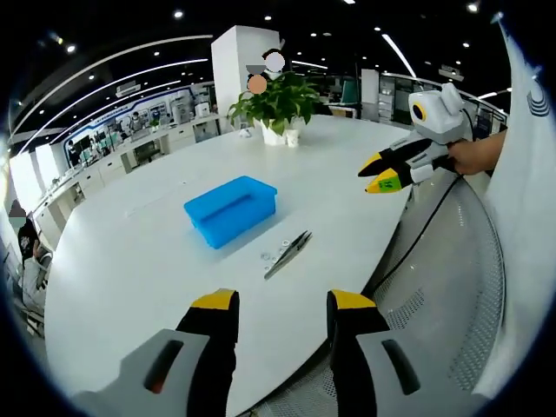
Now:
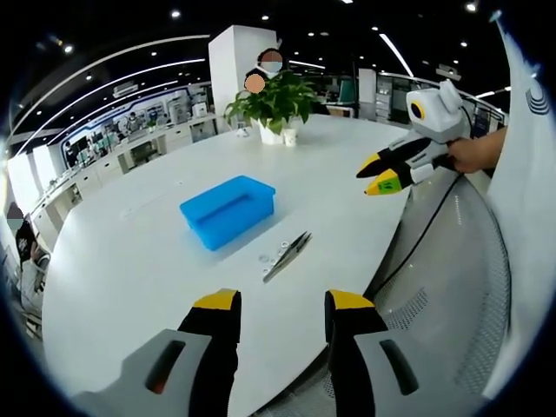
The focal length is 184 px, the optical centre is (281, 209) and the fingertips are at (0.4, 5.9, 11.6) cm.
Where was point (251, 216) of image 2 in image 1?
[253, 215]
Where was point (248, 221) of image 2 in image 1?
[251, 220]
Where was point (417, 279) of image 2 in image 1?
[416, 279]
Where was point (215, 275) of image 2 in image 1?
[218, 273]
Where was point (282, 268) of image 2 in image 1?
[283, 266]
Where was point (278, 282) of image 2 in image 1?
[278, 279]
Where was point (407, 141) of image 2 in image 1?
[409, 141]
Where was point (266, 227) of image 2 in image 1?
[268, 226]
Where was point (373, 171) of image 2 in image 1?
[374, 170]
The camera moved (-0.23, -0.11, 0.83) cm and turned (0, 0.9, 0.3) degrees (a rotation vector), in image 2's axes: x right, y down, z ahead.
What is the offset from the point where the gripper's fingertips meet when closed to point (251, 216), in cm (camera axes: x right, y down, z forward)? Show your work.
Match in image 1: (253, 215)
Lens distortion: small
With the camera's turn undone = (253, 215) rotated by (0, -0.9, -0.3) degrees = (250, 215)
Disparity in x = 250 - 251 = -1 px, too small to triangulate
Estimated depth: about 33.7 cm
Right of the camera = (x - centre x) * depth / focal length = (251 - 281) * 33.7 / 184 = -5.5 cm
Down from the camera = (y - centre y) * depth / focal length = (216 - 209) * 33.7 / 184 = 1.3 cm
From the fingertips = (right, down, depth) - fingertips = (-5.5, 1.3, 33.7) - (0.4, 5.9, 11.6) = (-5.9, -4.6, 22.1) cm
Would closing now pinch that exact spot? no
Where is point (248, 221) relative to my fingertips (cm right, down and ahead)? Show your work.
Match in image 1: (251, 220)
Lens distortion: small
With the camera's turn undone = (251, 220) rotated by (0, -0.9, -0.3) degrees = (248, 220)
Disparity in y = 220 - 221 = -1 px, too small to triangulate
Estimated depth: about 33.7 cm
Right of the camera = (x - centre x) * depth / focal length = (248 - 281) * 33.7 / 184 = -6.0 cm
Down from the camera = (y - centre y) * depth / focal length = (221 - 209) * 33.7 / 184 = 2.2 cm
From the fingertips = (right, down, depth) - fingertips = (-6.0, 2.2, 33.7) - (0.4, 5.9, 11.6) = (-6.4, -3.7, 22.1) cm
Would closing now pinch that exact spot? no
